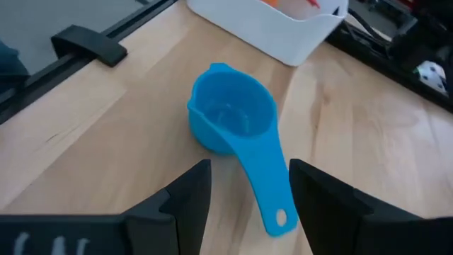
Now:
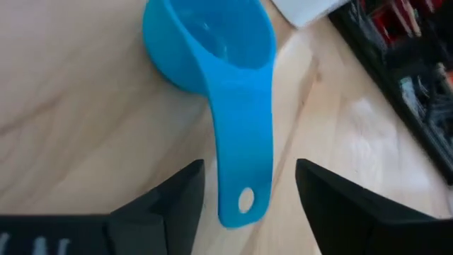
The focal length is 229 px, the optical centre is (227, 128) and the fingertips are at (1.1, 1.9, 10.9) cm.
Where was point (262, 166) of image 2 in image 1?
[285, 192]
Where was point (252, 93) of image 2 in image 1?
[266, 150]
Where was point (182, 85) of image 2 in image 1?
[219, 151]
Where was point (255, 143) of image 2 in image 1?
[276, 179]
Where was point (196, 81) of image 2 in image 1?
[229, 151]
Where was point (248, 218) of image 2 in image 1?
[286, 229]
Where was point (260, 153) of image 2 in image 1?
[281, 185]
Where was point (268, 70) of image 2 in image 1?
[274, 129]
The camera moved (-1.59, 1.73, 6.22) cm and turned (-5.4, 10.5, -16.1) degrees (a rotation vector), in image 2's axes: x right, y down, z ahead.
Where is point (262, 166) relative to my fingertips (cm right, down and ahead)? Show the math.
In image 1: (285, 192)
Lens distortion: small
Corrected for the turn = (285, 192) rotated by (5.4, -10.5, 16.1) degrees = (226, 175)
Parallax in x = 226 - 262 = -36 px
Pixels from centre = 226 - 227 = -1 px
Depth = (focal length * move right - pixels from centre * move ahead) / parallax = (229 * (-1.59) - (-1) * 6.22) / (-36) = (-364.11 - (-6.22)) / (-36) = -357.89 / (-36) = 9.9 cm
Right of the camera = (x - centre x) * depth / focal length = (262 - 227) * 9.9 / 229 = 1.5 cm
Down from the camera = (y - centre y) * depth / focal length = (166 - 128) * 9.9 / 229 = 1.6 cm
Offset = (right, down, depth) - fingertips = (1.5, 1.6, 9.9) - (1.1, 1.9, 10.9) = (0.4, -0.3, -1.0) cm
Would the fingertips close on that exact spot? yes
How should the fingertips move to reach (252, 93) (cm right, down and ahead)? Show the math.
In image 1: (266, 150)
Lens distortion: small
Corrected for the turn = (266, 150) rotated by (5.4, -10.5, 16.1) degrees = (220, 132)
Parallax in y = 132 - 93 = 39 px
Pixels from centre = 132 - 128 = 4 px
Depth = (focal length * move down - pixels from centre * move ahead) / parallax = (229 * 1.73 - 4 * 6.22) / 39 = (396.17 - 24.88) / 39 = 371.29 / 39 = 9.5 cm
Right of the camera = (x - centre x) * depth / focal length = (252 - 227) * 9.5 / 229 = 1.0 cm
Down from the camera = (y - centre y) * depth / focal length = (93 - 128) * 9.5 / 229 = -1.5 cm
Offset = (right, down, depth) - fingertips = (1.0, -1.5, 9.5) - (1.1, 1.9, 10.9) = (-0.1, -3.4, -1.4) cm
Would the fingertips close on that exact spot? no
